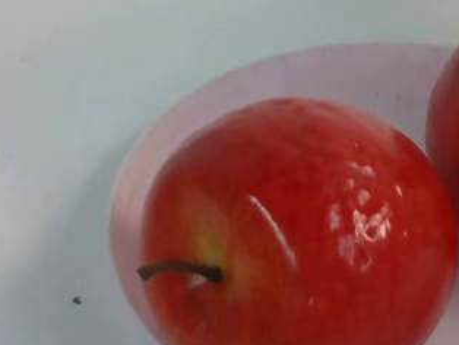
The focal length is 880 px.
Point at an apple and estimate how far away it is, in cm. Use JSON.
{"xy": [301, 244], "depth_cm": 19.6}
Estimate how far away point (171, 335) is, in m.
0.22
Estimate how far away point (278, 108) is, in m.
0.22
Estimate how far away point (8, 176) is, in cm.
32.2
